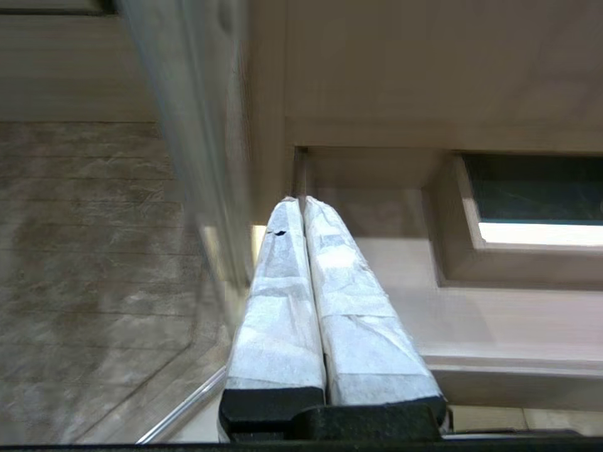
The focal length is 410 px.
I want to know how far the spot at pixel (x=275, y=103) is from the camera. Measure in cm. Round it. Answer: 55cm
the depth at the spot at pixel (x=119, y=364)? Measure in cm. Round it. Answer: 79cm
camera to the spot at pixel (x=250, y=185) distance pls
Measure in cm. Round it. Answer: 69cm
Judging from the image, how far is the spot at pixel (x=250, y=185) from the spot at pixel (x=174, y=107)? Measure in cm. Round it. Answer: 40cm
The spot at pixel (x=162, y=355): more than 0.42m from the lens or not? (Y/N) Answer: Y
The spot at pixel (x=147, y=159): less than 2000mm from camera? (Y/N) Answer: Y
